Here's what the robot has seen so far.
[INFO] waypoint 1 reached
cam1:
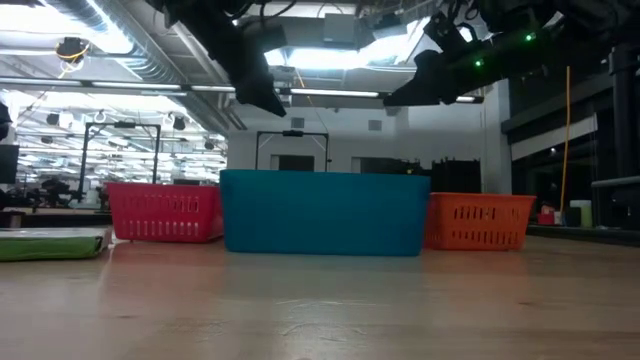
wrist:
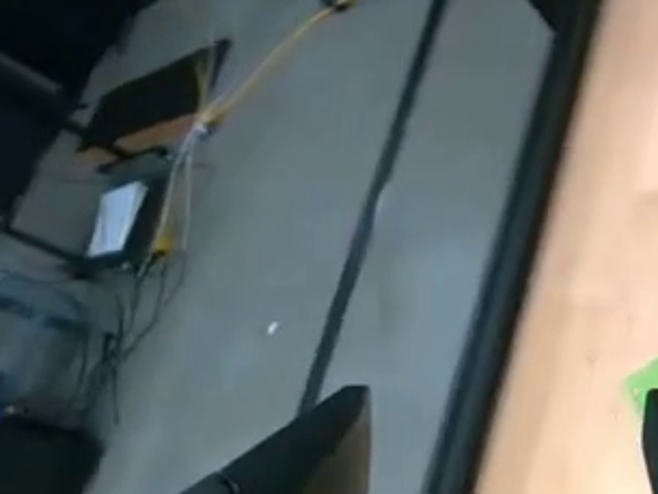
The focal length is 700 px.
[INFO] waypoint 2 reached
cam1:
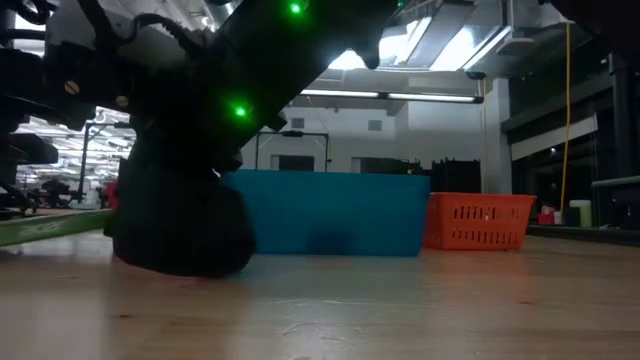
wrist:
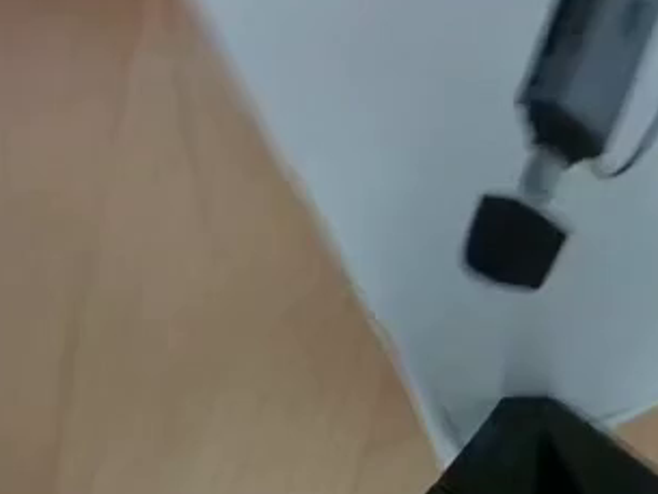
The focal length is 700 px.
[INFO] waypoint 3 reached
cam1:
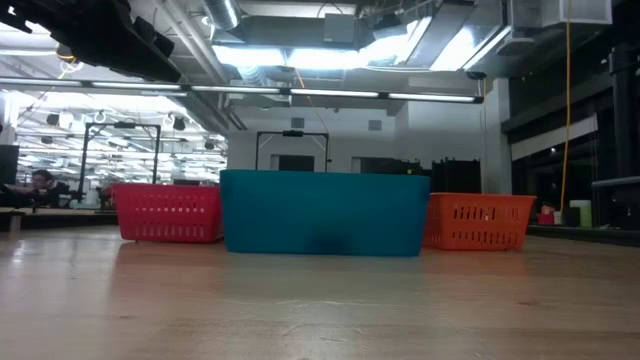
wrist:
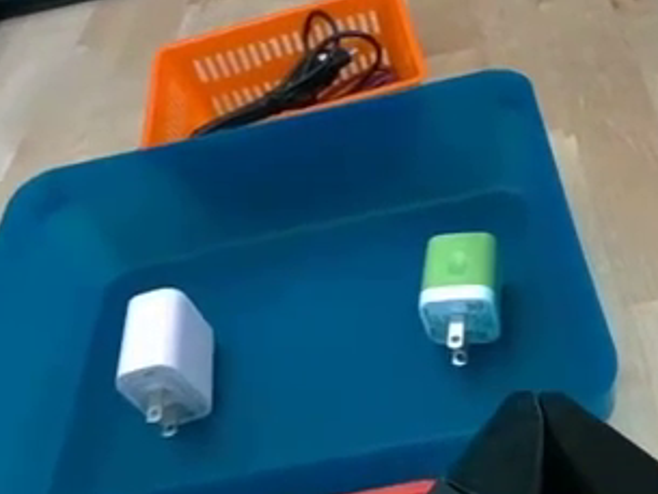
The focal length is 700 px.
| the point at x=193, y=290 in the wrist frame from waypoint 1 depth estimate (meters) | 2.73 |
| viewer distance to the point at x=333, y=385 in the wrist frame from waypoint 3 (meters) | 0.31 |
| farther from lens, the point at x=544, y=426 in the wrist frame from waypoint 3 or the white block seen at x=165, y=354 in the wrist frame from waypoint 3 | white block seen at x=165, y=354 in the wrist frame from waypoint 3 |
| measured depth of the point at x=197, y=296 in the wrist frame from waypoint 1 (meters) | 2.69 |
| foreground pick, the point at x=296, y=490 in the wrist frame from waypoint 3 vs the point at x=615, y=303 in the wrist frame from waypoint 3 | point at x=296, y=490 in the wrist frame from waypoint 3 |
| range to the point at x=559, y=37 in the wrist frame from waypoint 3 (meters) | 0.45 |
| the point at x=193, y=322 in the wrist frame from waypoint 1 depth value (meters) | 2.62 |
